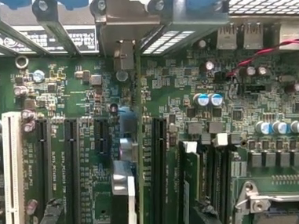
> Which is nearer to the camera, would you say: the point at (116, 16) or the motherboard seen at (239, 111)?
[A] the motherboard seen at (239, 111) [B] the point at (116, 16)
B
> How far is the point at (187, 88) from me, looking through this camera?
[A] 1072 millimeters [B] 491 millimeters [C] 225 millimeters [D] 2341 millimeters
C
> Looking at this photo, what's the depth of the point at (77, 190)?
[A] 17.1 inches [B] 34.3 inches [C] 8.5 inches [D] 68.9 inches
C
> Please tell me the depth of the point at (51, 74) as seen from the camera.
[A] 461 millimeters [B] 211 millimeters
B
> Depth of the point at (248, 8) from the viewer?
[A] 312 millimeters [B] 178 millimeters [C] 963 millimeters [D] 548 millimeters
B
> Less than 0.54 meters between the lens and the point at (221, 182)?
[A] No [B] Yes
B
